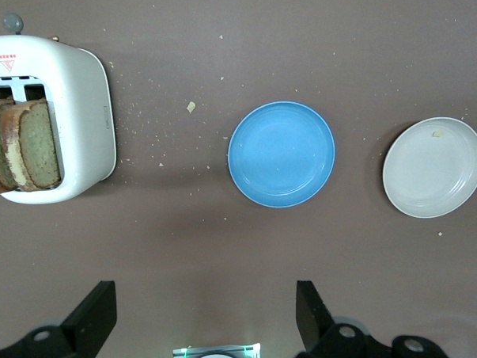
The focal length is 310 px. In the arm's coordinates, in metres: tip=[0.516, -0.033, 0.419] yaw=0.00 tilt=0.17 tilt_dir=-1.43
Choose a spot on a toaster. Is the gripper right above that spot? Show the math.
Toaster: pixel (28, 68)
Where the gripper would land: (214, 146)
Offset right in the picture ≈ -0.231 m
Offset up in the picture ≈ 0.134 m
Picture right, in the arm's axes = (cos(yaw), sin(yaw)) = (cos(0.00), sin(0.00)) = (1.000, 0.000)
Picture up, in the arm's axes = (-sin(yaw), cos(yaw)) = (0.000, 1.000)
Move = offset right × picture right + offset up × picture up = -0.231 × (1.000, 0.000) + 0.134 × (0.000, 1.000) = (-0.231, 0.134) m
Target = tip + move = (0.516, -0.033) + (-0.231, 0.134) = (0.285, 0.101) m
Distance to move = √((-0.231)² + 0.134²) = 0.267 m
Lined up (within 0.02 m)? 0.267 ≥ 0.02, so no
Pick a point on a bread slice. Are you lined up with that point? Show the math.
Bread slice: pixel (26, 126)
Where the gripper would land: (214, 146)
Offset right in the picture ≈ -0.213 m
Offset up in the picture ≈ 0.067 m
Picture right, in the arm's axes = (cos(yaw), sin(yaw)) = (cos(0.00), sin(0.00)) = (1.000, 0.000)
Picture up, in the arm's axes = (-sin(yaw), cos(yaw)) = (0.000, 1.000)
Move = offset right × picture right + offset up × picture up = -0.213 × (1.000, 0.000) + 0.067 × (0.000, 1.000) = (-0.213, 0.067) m
Target = tip + move = (0.516, -0.033) + (-0.213, 0.067) = (0.303, 0.034) m
Distance to move = √((-0.213)² + 0.067²) = 0.223 m
Lined up (within 0.02 m)? 0.223 ≥ 0.02, so no
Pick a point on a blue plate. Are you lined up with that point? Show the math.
Blue plate: pixel (281, 156)
Where the gripper would land: (214, 146)
Offset right in the picture ≈ 0.126 m
Offset up in the picture ≈ -0.022 m
Picture right, in the arm's axes = (cos(yaw), sin(yaw)) = (cos(0.00), sin(0.00)) = (1.000, 0.000)
Picture up, in the arm's axes = (-sin(yaw), cos(yaw)) = (0.000, 1.000)
Move = offset right × picture right + offset up × picture up = 0.126 × (1.000, 0.000) + (-0.022) × (0.000, 1.000) = (0.126, -0.022) m
Target = tip + move = (0.516, -0.033) + (0.126, -0.022) = (0.642, -0.055) m
Distance to move = √(0.126² + (-0.022)²) = 0.128 m
Lined up (within 0.02 m)? 0.128 ≥ 0.02, so no
